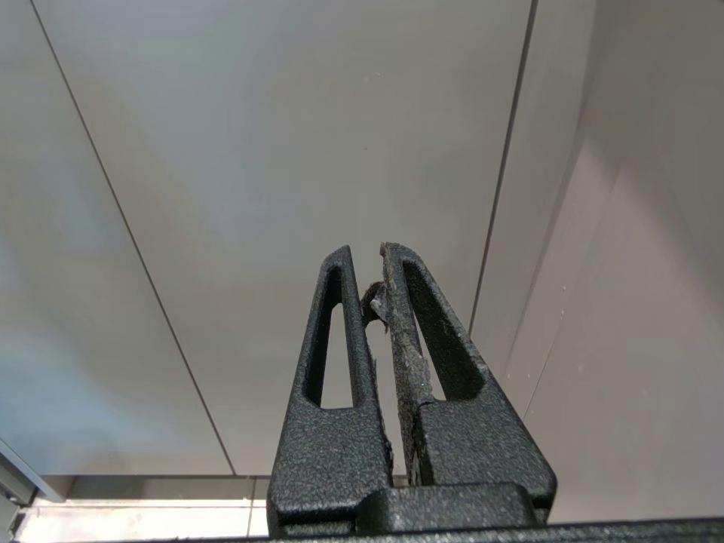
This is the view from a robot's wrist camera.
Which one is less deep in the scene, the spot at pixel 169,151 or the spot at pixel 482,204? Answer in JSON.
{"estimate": "spot at pixel 169,151"}
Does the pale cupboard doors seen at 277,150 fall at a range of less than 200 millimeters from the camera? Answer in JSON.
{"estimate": false}
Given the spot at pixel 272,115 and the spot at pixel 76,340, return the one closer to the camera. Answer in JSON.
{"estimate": "spot at pixel 272,115"}
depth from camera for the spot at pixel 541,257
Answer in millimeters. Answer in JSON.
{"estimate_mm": 557}
